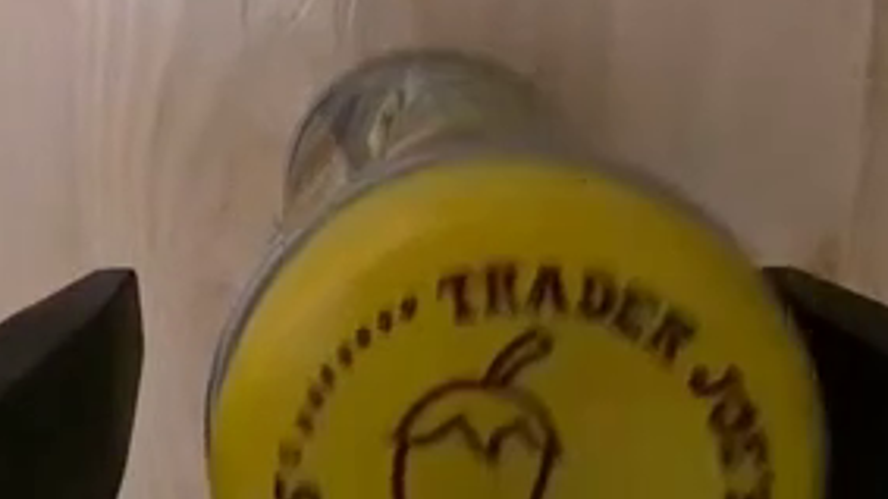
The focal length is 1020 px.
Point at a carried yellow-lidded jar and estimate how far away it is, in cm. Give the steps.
Pixel: (519, 418)
Opposite edges: (211, 379), (814, 379)
Span in the image = 814 - 211 = 603 px
True span ~ 4.6 cm
Depth = focal length * true span / span in the image = 1020 * 4.6 / 603 = 7.8 cm
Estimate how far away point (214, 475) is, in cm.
7.9
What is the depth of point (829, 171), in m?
0.180
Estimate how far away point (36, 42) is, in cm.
17.6
